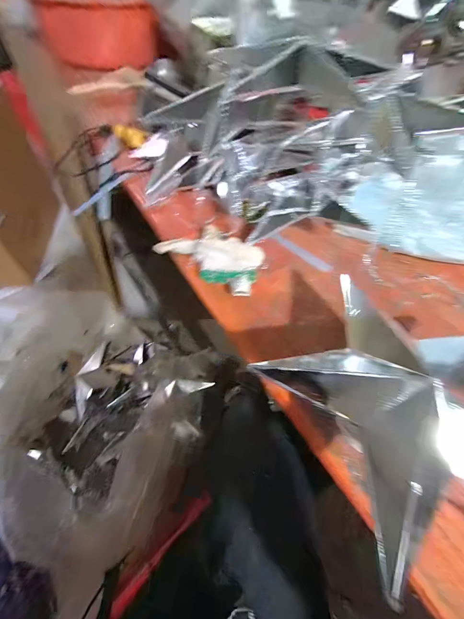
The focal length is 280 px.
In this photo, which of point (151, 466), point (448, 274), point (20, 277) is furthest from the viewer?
point (20, 277)

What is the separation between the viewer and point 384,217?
443 mm

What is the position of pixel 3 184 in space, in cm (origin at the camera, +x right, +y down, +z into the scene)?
(-113.3, -61.7, 140.2)

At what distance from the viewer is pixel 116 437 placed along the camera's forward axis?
3.138 feet

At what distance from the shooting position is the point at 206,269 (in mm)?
394

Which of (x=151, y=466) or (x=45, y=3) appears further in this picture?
(x=45, y=3)

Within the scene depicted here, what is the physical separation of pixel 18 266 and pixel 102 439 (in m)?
1.266

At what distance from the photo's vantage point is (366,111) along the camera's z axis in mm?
404

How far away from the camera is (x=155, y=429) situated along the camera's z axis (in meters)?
0.715

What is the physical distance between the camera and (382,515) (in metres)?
0.187

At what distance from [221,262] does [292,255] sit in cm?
12.2

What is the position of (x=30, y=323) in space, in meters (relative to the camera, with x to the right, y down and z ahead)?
(-0.856, 0.058, 1.203)

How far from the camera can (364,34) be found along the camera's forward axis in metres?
0.592

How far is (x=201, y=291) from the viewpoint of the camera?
0.393 metres

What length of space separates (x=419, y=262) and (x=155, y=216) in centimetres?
44.0

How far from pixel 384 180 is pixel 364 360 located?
340mm

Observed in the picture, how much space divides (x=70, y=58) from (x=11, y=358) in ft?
3.600

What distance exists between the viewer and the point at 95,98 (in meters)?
0.748

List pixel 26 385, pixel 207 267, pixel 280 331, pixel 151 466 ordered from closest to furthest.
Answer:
pixel 280 331
pixel 207 267
pixel 151 466
pixel 26 385

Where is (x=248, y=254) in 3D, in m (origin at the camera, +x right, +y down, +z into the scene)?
(0.023, -0.078, 0.401)

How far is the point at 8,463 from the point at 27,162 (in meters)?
1.487

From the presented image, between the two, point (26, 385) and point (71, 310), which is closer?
point (26, 385)

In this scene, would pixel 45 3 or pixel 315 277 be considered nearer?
pixel 315 277
